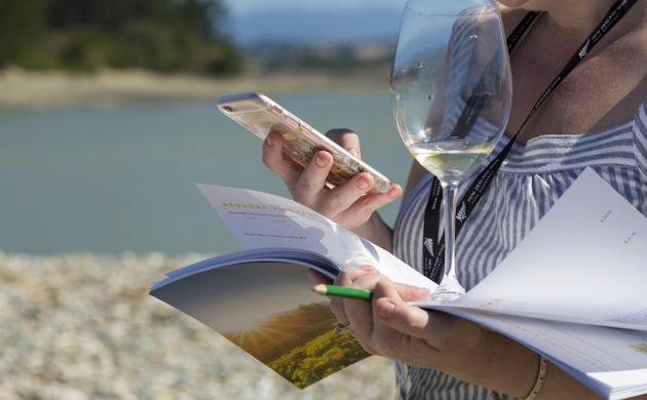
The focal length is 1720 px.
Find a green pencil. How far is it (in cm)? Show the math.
Pixel: (343, 291)
Endpoints: (312, 288), (372, 295)
Size in the image = √((372 − 312)² + (295 − 288)²) = 60 px
Real size ≈ 3.9 cm
Depth = focal length × real size ÷ size in the image = 1720 × 3.9 ÷ 60 = 111.8 cm
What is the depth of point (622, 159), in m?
1.30
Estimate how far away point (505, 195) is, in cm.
136.9
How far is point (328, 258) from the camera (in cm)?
119.8
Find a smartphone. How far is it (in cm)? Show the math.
Pixel: (295, 135)
Endpoints: (223, 96), (387, 189)
Size in the image = √((387 − 223)² + (189 − 96)²) = 189 px
Real size ≈ 14.1 cm
Depth = focal length × real size ÷ size in the image = 1720 × 14.1 ÷ 189 = 128.3 cm
